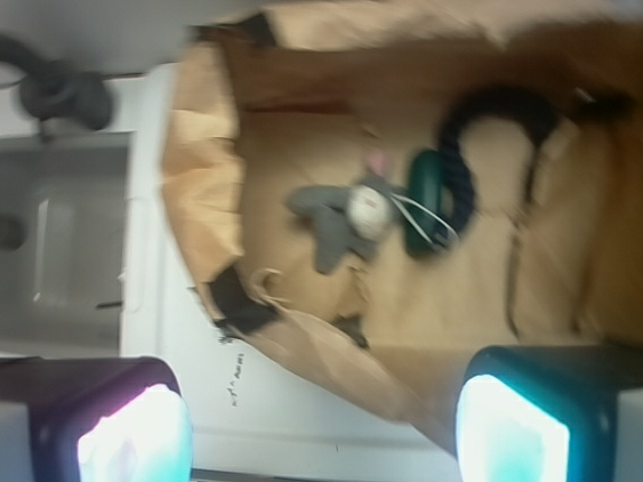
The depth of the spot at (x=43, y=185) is 33 cm.
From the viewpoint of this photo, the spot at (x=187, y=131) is 15 cm away.
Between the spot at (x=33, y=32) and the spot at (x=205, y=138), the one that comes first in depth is the spot at (x=205, y=138).
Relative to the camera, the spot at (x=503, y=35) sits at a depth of 17 cm.
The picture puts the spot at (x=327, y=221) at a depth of 23 cm.
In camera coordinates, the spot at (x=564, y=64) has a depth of 22 cm.
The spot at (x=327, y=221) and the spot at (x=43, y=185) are 29 cm apart.
